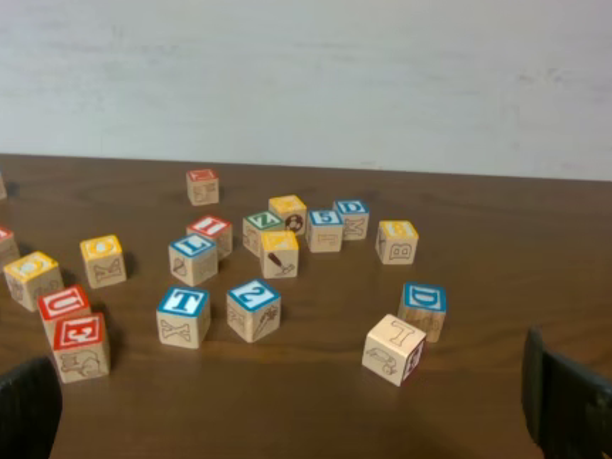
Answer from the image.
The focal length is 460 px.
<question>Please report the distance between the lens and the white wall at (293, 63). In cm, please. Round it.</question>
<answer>56 centimeters</answer>
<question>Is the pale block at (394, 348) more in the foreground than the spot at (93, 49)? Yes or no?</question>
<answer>yes</answer>
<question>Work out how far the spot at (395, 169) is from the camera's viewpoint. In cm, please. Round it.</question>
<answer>64 centimeters</answer>
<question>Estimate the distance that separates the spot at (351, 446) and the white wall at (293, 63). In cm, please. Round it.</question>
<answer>44 centimeters</answer>
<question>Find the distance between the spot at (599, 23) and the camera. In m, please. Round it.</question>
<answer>0.56 meters</answer>
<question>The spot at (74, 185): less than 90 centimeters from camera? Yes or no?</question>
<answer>yes</answer>
